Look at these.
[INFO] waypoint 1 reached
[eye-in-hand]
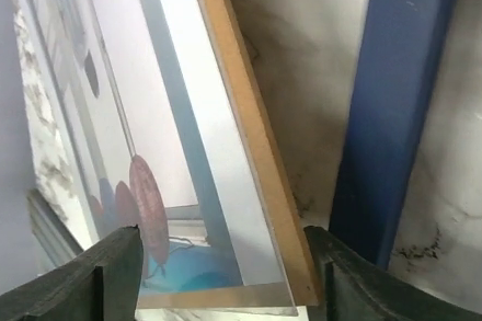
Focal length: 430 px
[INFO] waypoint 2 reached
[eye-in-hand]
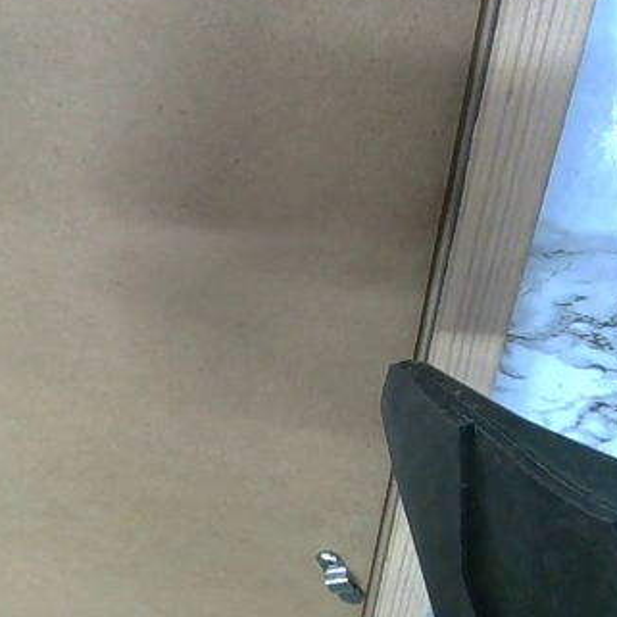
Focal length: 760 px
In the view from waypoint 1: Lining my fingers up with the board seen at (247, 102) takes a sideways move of 9 millimetres to the right.
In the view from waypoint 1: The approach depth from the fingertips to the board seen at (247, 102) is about 18 millimetres.
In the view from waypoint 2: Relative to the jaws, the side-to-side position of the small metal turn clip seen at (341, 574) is 51 millimetres to the right.
